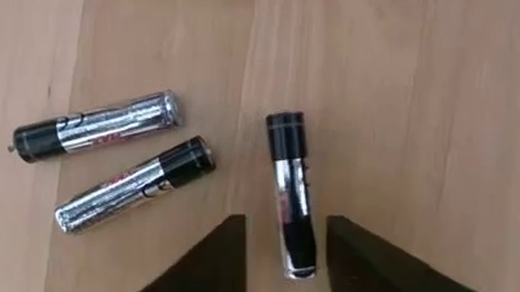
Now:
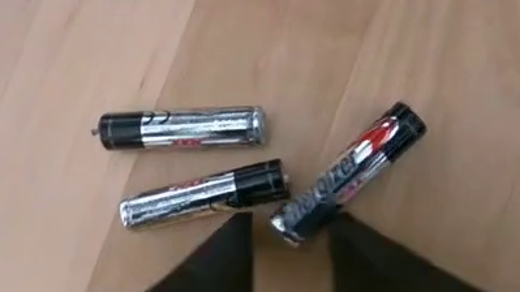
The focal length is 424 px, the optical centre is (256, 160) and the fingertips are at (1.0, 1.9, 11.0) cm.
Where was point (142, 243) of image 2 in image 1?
[86, 243]
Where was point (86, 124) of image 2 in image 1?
[3, 143]
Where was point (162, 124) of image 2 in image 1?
[78, 126]
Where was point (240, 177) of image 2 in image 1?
[166, 161]
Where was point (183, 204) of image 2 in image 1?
[117, 198]
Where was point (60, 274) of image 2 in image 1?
[13, 290]
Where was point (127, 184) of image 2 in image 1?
[57, 191]
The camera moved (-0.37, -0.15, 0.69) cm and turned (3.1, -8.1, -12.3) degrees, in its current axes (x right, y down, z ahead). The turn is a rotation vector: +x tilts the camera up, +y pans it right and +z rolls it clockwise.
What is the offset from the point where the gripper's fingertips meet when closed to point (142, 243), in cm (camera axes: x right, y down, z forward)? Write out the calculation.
In image 1: (86, 243)
Lens distortion: small
With the camera's turn undone = (86, 243) rotated by (-3.1, 8.1, 12.3) degrees = (135, 232)
Shift in y = 232 - 243 = -11 px
Pixels from centre = 232 - 160 = 72 px
Depth = (focal length * move down - pixels from centre * move ahead) / shift = (424 * (-0.15) - 72 * 0.69) / (-11) = (-63.6 - 49.68) / (-11) = -113.28 / (-11) = 10.3 cm
Right of the camera = (x - centre x) * depth / focal length = (142 - 256) * 10.3 / 424 = -2.8 cm
Down from the camera = (y - centre y) * depth / focal length = (243 - 160) * 10.3 / 424 = 2.0 cm
Offset = (right, down, depth) - fingertips = (-2.8, 2.0, 10.3) - (1.0, 1.9, 11.0) = (-3.8, 0.1, -0.7) cm
Would closing now pinch that exact spot? maybe
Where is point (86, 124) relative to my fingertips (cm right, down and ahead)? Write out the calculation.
In image 1: (3, 143)
Lens distortion: small
With the camera's turn undone = (3, 143) rotated by (-3.1, 8.1, 12.3) degrees = (85, 123)
Shift in x = 85 - 86 = -1 px, too small to triangulate
Depth by eye ~ 10.9 cm
Right of the camera = (x - centre x) * depth / focal length = (86 - 256) * 10.9 / 424 = -4.4 cm
Down from the camera = (y - centre y) * depth / focal length = (124 - 160) * 10.9 / 424 = -0.9 cm
Offset = (right, down, depth) - fingertips = (-4.4, -0.9, 10.9) - (1.0, 1.9, 11.0) = (-5.4, -2.8, -0.1) cm
Would closing now pinch that exact spot? no
